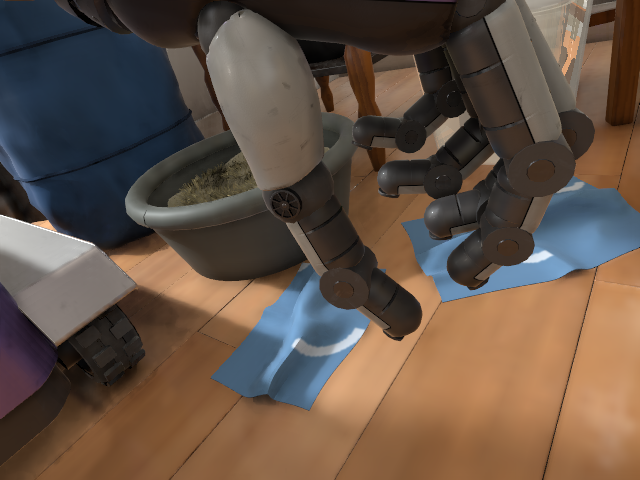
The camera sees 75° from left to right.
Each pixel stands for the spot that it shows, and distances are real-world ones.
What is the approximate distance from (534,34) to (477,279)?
0.407 ft

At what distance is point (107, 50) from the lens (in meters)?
0.724

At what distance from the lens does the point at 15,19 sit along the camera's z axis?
63.6 cm

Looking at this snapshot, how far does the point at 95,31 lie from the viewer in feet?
2.300

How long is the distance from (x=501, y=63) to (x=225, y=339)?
46.1 cm

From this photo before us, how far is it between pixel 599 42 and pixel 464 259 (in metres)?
1.377

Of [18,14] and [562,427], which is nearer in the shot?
[562,427]

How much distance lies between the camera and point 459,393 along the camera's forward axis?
1.252 ft

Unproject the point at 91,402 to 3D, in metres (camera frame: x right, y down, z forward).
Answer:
(-0.275, 0.196, 0.498)

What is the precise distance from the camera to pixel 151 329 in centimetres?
59.1

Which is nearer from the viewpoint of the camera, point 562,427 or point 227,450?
point 562,427

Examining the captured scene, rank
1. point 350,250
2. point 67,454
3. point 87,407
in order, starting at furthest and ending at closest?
point 87,407
point 67,454
point 350,250

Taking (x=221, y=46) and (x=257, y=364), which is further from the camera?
(x=257, y=364)

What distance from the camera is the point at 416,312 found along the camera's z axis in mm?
240

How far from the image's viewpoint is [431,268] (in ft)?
1.747

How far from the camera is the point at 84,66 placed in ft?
2.287

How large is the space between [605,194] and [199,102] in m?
1.123

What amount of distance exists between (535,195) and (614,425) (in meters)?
0.249

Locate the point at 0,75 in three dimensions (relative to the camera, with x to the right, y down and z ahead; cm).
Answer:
(-50.8, -26.2, 65.8)

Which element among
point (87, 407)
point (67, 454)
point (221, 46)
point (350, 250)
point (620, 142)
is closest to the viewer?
point (221, 46)

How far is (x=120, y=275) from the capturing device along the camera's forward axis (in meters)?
0.458

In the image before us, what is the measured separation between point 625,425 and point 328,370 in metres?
0.259

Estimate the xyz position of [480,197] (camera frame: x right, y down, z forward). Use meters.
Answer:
(0.094, -0.025, 0.242)
